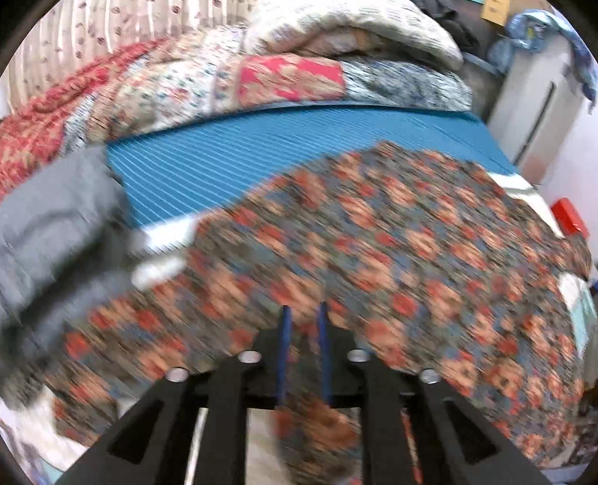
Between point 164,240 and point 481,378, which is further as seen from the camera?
point 164,240

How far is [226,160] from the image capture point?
0.351 metres

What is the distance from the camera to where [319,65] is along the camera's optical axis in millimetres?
424

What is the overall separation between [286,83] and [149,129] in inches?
12.15

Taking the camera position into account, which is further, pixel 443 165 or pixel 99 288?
pixel 443 165

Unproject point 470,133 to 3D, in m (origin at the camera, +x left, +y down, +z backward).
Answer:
(-0.491, -0.318, -0.486)

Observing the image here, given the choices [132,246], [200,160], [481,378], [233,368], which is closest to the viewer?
[233,368]

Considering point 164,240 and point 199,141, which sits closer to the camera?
point 164,240

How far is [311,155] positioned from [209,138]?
0.197 metres

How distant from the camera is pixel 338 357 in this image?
0.260 feet

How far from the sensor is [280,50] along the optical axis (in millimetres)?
435

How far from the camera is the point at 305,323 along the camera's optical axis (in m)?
0.183

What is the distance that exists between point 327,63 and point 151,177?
453 millimetres

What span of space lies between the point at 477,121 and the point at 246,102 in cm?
72.8

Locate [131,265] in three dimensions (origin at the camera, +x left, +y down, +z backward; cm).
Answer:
(19.8, 2.5, -22.5)

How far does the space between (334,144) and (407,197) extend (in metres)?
0.174

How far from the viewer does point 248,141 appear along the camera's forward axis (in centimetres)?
38.1

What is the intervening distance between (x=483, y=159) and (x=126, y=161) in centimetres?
79.9

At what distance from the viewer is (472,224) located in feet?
0.869

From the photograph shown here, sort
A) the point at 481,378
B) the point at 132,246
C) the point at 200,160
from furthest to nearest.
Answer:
the point at 200,160, the point at 132,246, the point at 481,378

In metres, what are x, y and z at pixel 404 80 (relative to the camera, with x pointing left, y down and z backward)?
(-0.280, -0.440, -0.472)

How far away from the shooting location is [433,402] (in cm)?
5.0

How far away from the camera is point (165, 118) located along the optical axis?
0.383 m
